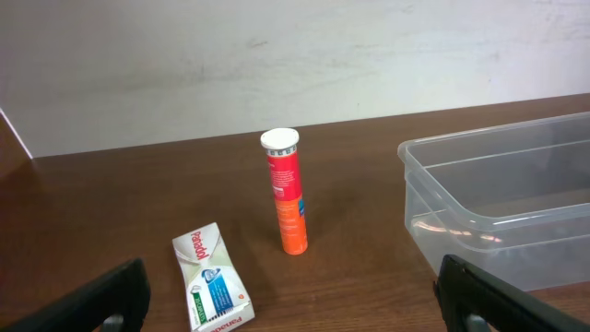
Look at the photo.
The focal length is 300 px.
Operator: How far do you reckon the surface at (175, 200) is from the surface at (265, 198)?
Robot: 13.8cm
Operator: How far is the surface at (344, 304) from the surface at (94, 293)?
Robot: 23.8cm
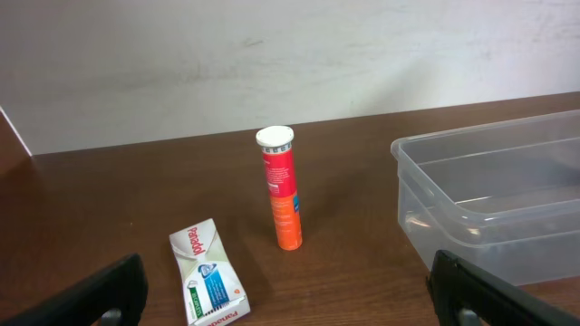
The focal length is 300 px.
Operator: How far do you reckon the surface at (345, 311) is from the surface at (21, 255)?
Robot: 40.2cm
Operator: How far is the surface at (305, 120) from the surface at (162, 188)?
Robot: 32.1cm
